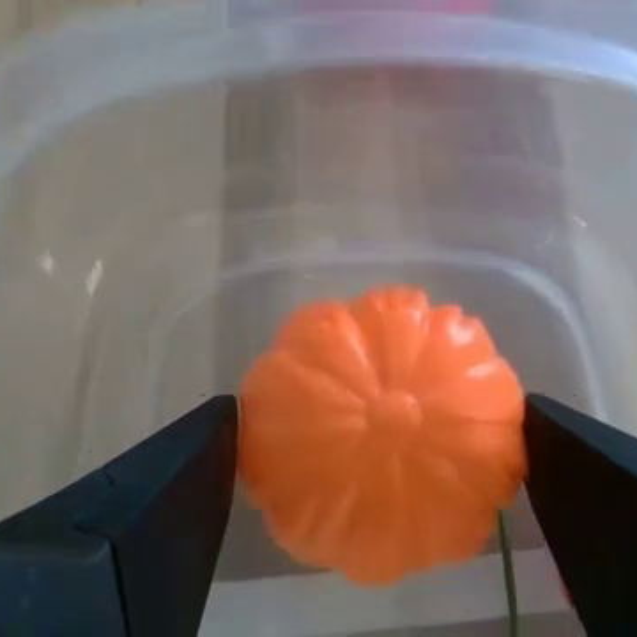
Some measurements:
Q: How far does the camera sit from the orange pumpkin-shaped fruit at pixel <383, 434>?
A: roughly 9.2 centimeters
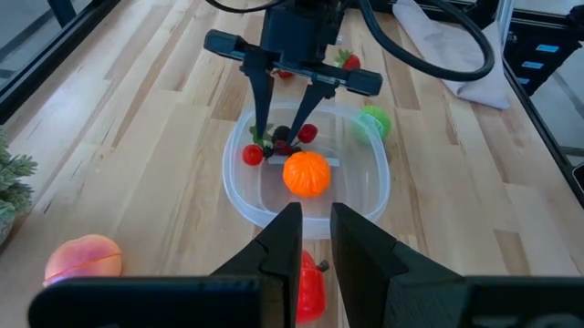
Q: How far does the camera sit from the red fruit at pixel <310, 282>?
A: roughly 25.0 centimeters
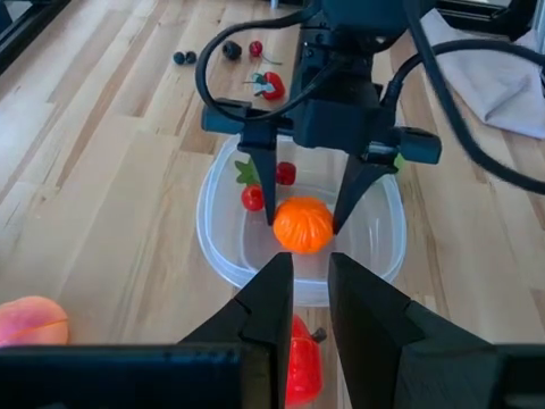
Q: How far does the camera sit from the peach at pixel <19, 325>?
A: roughly 24.4 centimeters
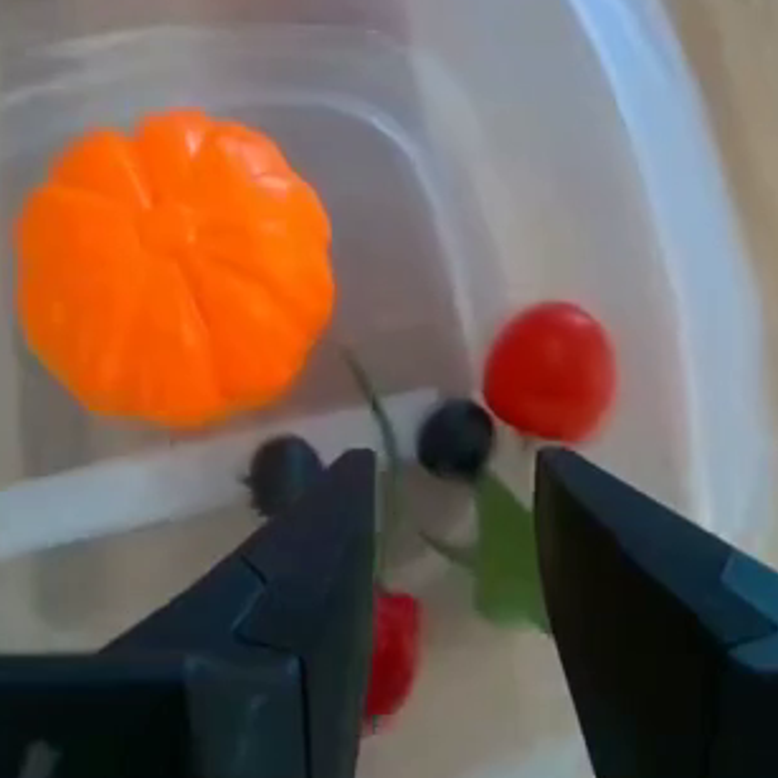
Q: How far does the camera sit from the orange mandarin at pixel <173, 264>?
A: roughly 12.7 centimeters
